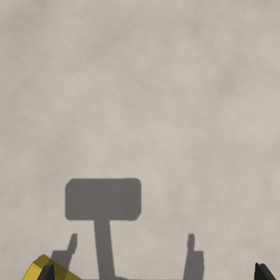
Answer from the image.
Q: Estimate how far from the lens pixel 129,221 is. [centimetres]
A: 26.3
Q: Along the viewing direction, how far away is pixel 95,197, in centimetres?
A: 26.7
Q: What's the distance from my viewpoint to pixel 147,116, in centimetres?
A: 27.7
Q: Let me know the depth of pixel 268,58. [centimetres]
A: 28.0
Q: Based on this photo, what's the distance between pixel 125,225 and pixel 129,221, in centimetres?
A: 0.6
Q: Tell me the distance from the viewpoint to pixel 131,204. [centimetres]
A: 26.5
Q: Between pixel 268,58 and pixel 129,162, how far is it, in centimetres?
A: 17.9
